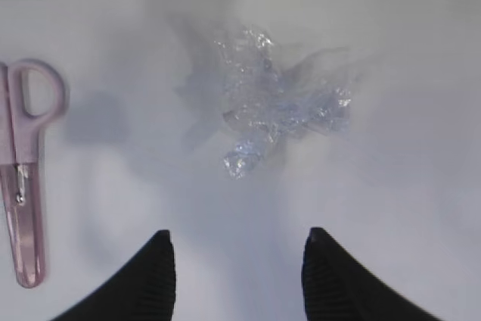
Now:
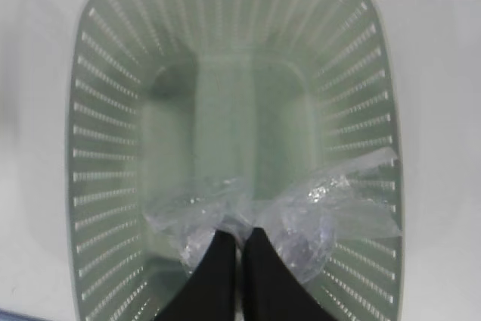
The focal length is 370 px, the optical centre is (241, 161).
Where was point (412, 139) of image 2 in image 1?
out of view
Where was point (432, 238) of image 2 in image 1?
out of view
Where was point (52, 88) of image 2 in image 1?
out of view
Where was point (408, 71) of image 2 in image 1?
out of view
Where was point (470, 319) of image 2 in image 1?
out of view
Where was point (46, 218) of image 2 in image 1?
out of view
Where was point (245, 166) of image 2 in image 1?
out of view
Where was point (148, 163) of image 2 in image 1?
out of view
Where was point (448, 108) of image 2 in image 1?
out of view
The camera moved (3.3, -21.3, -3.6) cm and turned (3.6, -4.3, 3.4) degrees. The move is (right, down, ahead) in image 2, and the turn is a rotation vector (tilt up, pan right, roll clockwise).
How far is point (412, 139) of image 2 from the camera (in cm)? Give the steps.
Match in image 1: out of view, so can't triangulate
Depth by eye ≈ 27.1 cm
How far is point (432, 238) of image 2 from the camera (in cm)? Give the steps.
Match in image 1: out of view, so can't triangulate
Depth by eye ≈ 27.1 cm
